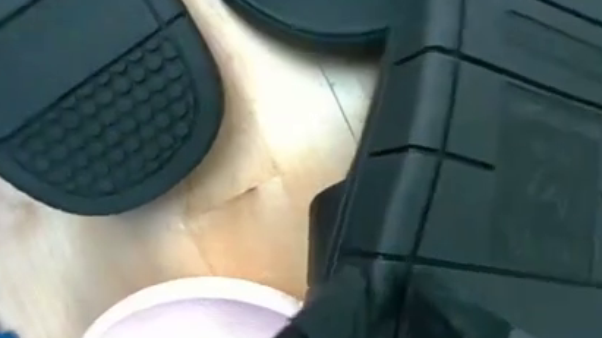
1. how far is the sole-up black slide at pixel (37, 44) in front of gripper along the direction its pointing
Around 0.057 metres to go.
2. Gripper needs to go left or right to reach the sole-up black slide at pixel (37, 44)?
I'd say left.
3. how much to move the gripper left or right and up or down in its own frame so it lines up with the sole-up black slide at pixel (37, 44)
Move 0.105 metres left and 0.052 metres up.
